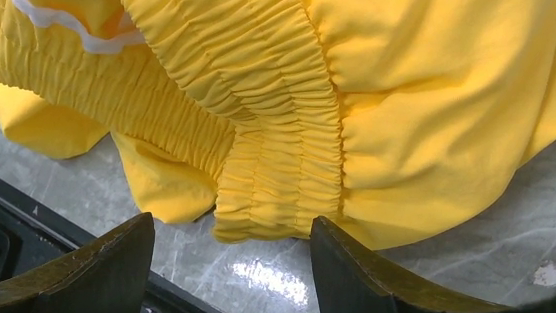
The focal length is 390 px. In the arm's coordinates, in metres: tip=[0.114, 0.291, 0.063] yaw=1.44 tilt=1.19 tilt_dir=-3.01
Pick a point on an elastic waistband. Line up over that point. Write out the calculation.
Elastic waistband: at (276, 110)
Spot straight below the gripper: (229, 226)
Gap right in the image ~ 0.027 m
Gap up in the image ~ 0.037 m
Image right, in the arm's axes = (cos(yaw), sin(yaw)) = (cos(1.44), sin(1.44)) = (0.130, 0.991)
Image up, in the arm's axes = (-sin(yaw), cos(yaw)) = (-0.991, 0.130)
Move = gap right * image right + gap up * image up = 0.027 * (0.130, 0.991) + 0.037 * (-0.991, 0.130) = (-0.033, 0.032) m
New position = tip + move = (0.114, 0.291) + (-0.033, 0.032) = (0.081, 0.323) m
Distance to move = sqrt((-0.033)**2 + 0.032**2) = 0.046 m
Already lined up (within 0.02 m)? 0.046 >= 0.02, so no
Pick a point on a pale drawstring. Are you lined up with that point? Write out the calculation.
Pale drawstring: at (47, 18)
Spot straight below the gripper: (229, 226)
Gap right in the image ~ -0.040 m
Gap up in the image ~ 0.071 m
Image right, in the arm's axes = (cos(yaw), sin(yaw)) = (cos(1.44), sin(1.44)) = (0.130, 0.991)
Image up, in the arm's axes = (-sin(yaw), cos(yaw)) = (-0.991, 0.130)
Move = gap right * image right + gap up * image up = -0.040 * (0.130, 0.991) + 0.071 * (-0.991, 0.130) = (-0.076, -0.030) m
New position = tip + move = (0.114, 0.291) + (-0.076, -0.030) = (0.038, 0.261) m
Distance to move = sqrt((-0.076)**2 + (-0.030)**2) = 0.082 m
Lined up (within 0.02 m)? 0.082 >= 0.02, so no
